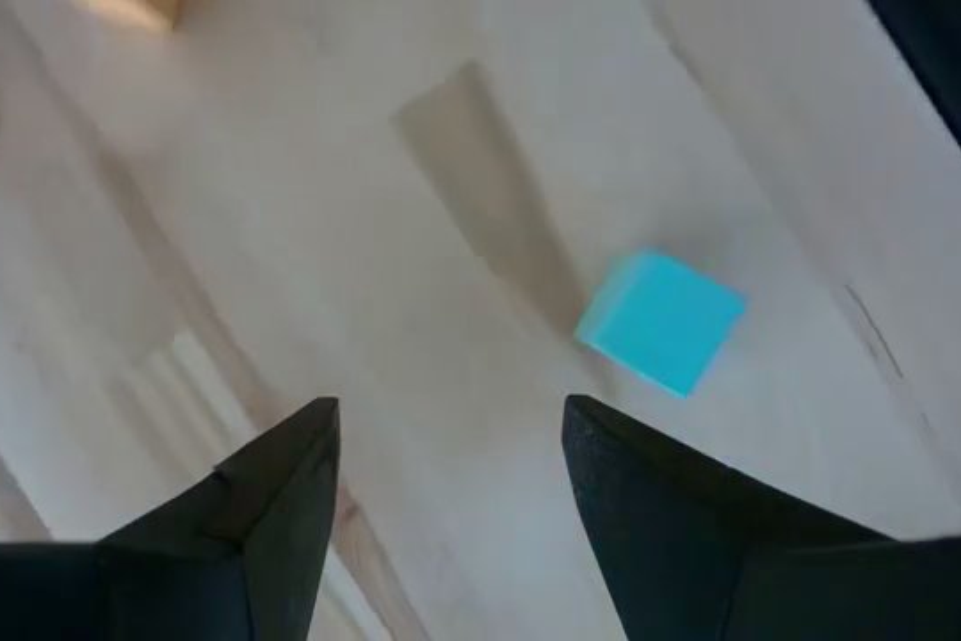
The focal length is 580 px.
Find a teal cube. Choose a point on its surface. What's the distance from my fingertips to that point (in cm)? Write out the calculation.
Where the fingertips would meet: pixel (459, 426), depth ≈ 11.0 cm
Teal cube: pixel (657, 321), depth ≈ 14.8 cm
Forward = object depth - fingertip depth = 14.8 - 11.0 = 3.8 cm
Right of the fingertips ≈ 5.5 cm
Down from the fingertips ≈ -2.0 cm
Total distance = √(forward² + right² + down²) = √(3.8² + 5.5² + (-2.0)²) = 7.0 cm
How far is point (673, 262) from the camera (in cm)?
14.6
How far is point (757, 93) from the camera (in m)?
0.18
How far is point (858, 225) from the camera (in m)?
0.17
